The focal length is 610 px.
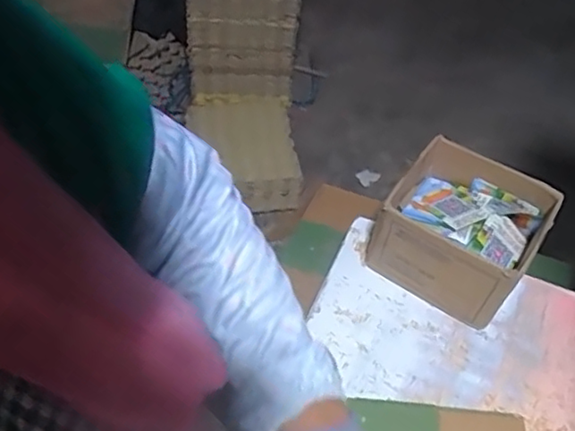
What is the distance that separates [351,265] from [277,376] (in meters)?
0.412

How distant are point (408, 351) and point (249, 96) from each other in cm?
129.5

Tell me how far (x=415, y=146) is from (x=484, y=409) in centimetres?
135.6

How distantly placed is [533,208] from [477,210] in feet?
0.210

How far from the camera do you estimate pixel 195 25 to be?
165.2 centimetres

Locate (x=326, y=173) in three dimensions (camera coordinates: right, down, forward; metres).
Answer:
(0.117, -0.124, 1.820)

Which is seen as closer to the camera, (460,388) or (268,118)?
(460,388)

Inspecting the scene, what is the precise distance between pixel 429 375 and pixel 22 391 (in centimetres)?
52.7

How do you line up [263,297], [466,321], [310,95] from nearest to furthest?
1. [263,297]
2. [466,321]
3. [310,95]

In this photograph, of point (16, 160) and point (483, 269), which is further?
point (483, 269)

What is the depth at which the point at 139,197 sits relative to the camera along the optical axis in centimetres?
35.6

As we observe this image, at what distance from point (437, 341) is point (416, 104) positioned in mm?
1508

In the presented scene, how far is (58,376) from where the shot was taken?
0.242m

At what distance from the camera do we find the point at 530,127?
2.029m

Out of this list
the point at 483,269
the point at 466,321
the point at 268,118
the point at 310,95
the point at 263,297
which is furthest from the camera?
the point at 310,95

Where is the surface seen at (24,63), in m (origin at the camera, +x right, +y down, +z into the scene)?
(-0.118, -0.068, 0.278)

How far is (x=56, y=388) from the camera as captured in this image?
0.797 feet

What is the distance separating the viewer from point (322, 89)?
2.034 meters

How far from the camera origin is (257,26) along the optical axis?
5.377 feet

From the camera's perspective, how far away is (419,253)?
0.692 m

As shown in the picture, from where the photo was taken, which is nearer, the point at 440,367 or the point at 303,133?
the point at 440,367

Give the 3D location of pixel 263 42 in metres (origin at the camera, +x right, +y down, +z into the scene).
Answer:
(-0.066, -0.472, 1.672)

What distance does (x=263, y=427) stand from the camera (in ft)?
1.248
